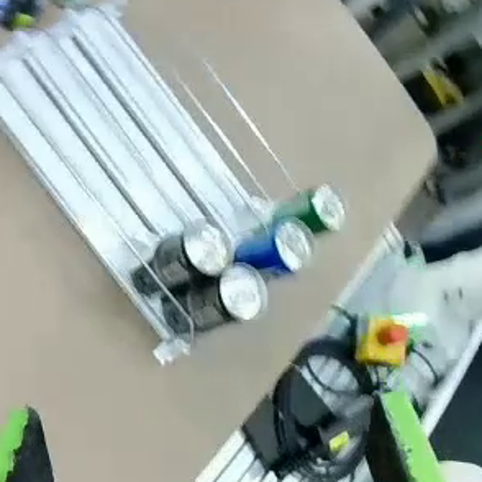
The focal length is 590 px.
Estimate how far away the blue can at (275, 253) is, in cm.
57.8
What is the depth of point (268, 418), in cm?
83.1
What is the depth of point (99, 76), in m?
0.67
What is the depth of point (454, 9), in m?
2.69
